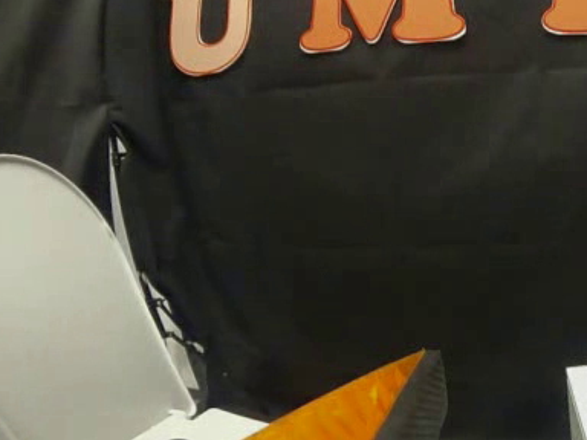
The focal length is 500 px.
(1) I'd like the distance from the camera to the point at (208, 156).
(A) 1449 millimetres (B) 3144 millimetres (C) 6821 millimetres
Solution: A
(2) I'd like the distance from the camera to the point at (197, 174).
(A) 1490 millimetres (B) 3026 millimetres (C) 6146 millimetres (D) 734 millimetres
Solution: A
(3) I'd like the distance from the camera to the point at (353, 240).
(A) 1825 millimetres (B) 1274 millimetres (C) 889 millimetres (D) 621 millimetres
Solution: B
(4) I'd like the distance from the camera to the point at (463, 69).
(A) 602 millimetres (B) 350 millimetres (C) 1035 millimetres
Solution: C
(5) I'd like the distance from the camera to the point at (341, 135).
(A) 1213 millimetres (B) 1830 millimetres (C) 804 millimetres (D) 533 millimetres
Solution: A
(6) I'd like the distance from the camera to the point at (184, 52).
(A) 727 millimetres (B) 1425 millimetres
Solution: B
